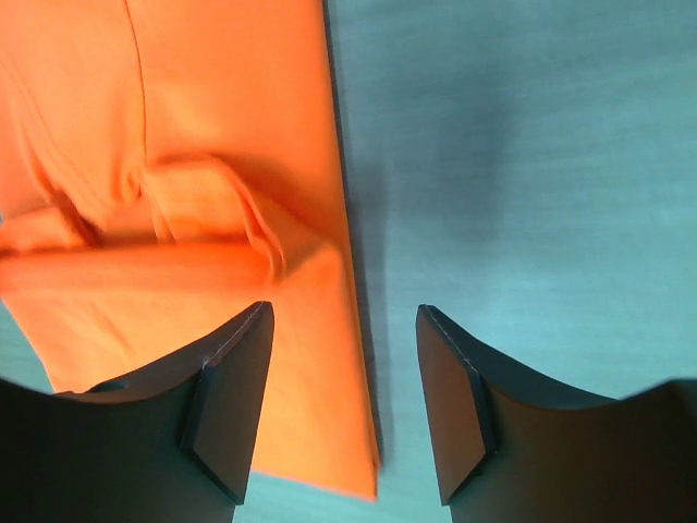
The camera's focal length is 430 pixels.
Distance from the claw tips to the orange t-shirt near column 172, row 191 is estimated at 0.110 metres.
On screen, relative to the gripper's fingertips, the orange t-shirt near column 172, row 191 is higher.
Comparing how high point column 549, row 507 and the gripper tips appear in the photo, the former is lower.
